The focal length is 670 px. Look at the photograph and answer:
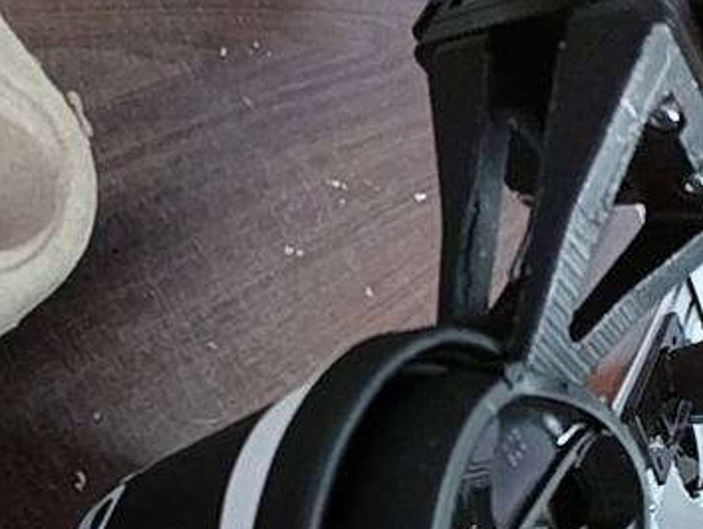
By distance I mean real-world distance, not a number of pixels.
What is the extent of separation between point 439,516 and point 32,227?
0.379 feet

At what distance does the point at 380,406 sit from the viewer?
0.095 m

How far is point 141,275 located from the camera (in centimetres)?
20.7

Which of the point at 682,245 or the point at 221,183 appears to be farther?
the point at 221,183

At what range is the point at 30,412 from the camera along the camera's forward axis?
0.541ft

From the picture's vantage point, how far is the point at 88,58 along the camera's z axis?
0.719 ft

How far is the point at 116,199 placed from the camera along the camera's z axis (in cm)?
20.9

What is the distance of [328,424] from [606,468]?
0.056 meters

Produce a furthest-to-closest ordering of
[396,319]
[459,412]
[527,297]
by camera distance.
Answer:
[396,319] > [527,297] > [459,412]

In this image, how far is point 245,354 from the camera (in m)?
0.225

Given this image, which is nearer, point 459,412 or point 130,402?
point 459,412

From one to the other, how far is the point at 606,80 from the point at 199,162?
0.163 m

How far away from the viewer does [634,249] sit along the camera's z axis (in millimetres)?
140

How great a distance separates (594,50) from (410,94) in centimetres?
25.7

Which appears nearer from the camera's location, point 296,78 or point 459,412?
point 459,412

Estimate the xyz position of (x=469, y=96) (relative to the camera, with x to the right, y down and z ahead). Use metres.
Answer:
(0.027, -0.038, 0.148)

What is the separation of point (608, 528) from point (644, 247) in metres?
0.063

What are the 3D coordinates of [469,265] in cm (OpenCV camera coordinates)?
(2.5, 0.0, 14.0)

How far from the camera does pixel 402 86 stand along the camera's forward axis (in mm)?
366

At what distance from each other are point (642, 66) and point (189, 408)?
160 millimetres

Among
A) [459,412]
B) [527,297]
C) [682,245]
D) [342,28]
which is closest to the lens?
[459,412]

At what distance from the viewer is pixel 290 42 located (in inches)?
12.05

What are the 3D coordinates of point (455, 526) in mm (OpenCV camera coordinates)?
(14, 34, 83)
